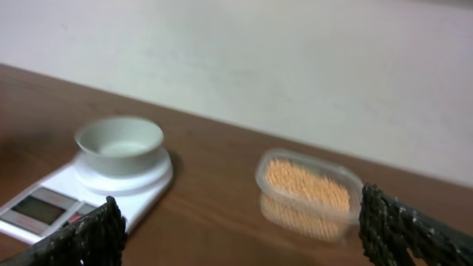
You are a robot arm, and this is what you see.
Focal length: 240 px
In a selfie-style mirrored version of this photo, is the white scale located at (61, 198) on the left side? -> no
To move the white scale located at (61, 198) toward the middle of the image, do I slide it left or right? -> right
